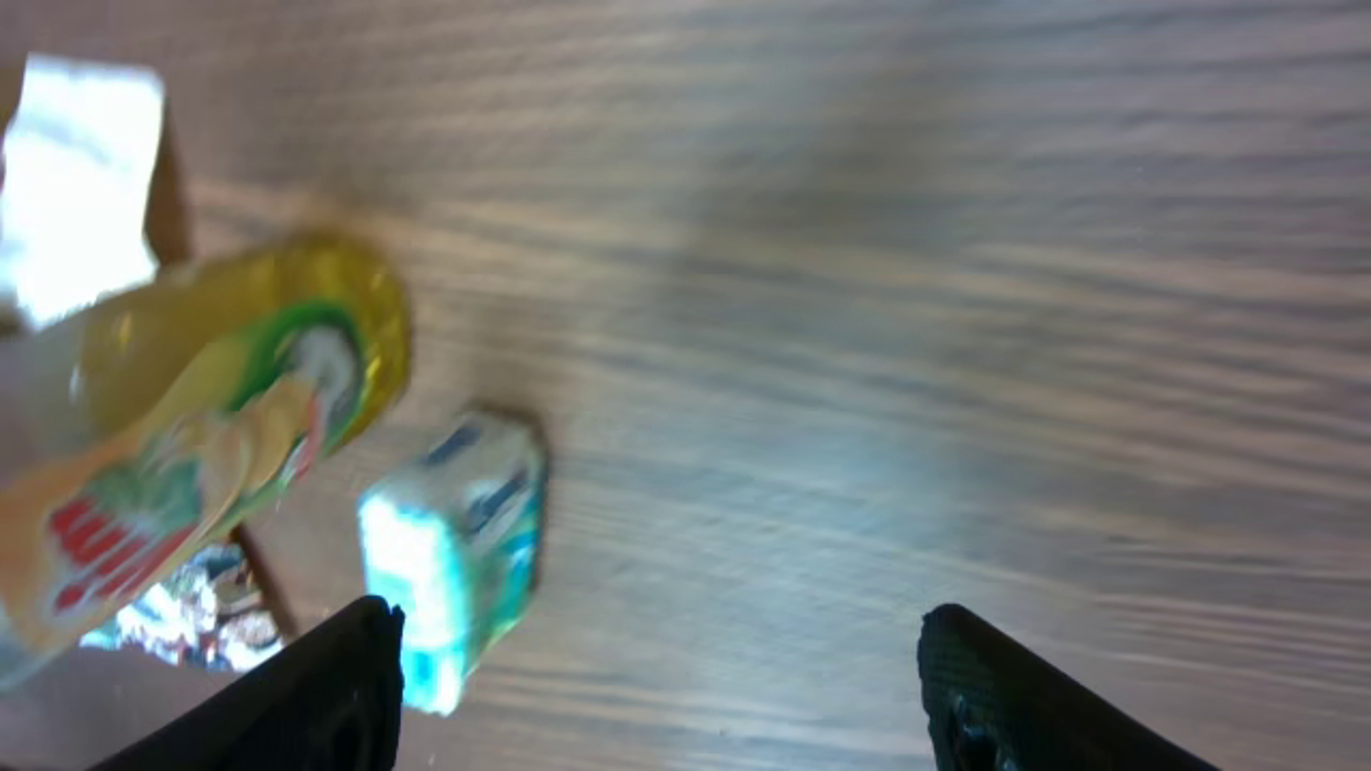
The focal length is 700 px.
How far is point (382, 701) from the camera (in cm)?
9.0
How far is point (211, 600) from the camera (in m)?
0.257
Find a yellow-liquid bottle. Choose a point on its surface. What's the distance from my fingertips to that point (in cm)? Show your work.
Where the fingertips would meet: pixel (677, 637), depth ≈ 9.5 cm
Yellow-liquid bottle: pixel (187, 392), depth ≈ 14.1 cm
Forward = object depth - fingertip depth = 14.1 - 9.5 = 4.6 cm
Right of the fingertips ≈ -10.0 cm
Down from the fingertips ≈ -3.3 cm
Straight-line distance = √(forward² + right² + down²) = √(4.6² + (-10.0)² + (-3.3)²) = 11.5 cm
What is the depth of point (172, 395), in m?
0.138
